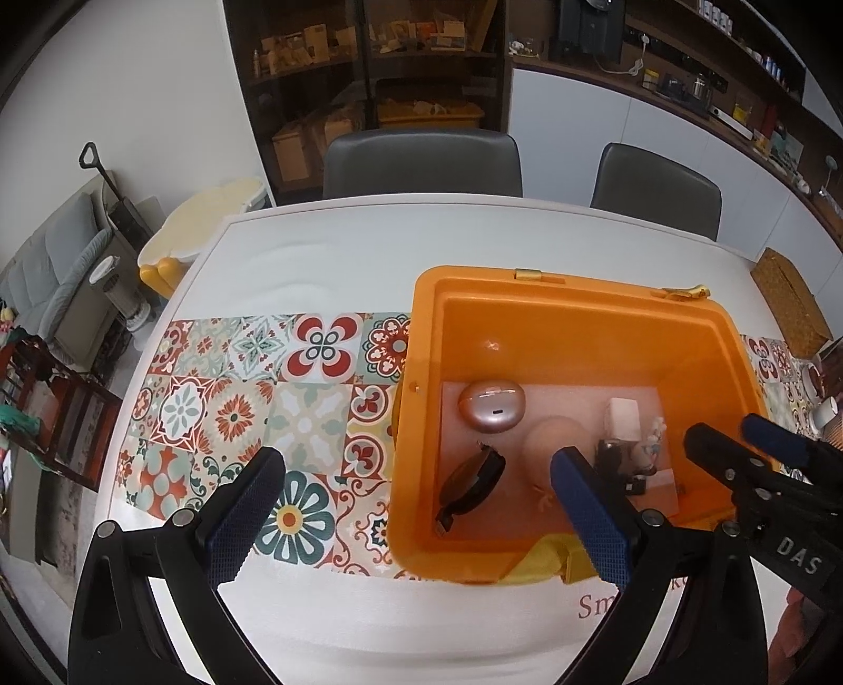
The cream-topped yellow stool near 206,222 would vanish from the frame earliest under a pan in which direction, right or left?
Right.
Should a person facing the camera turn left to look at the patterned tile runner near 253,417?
No.
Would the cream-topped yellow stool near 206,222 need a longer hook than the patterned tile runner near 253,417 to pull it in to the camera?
Yes.
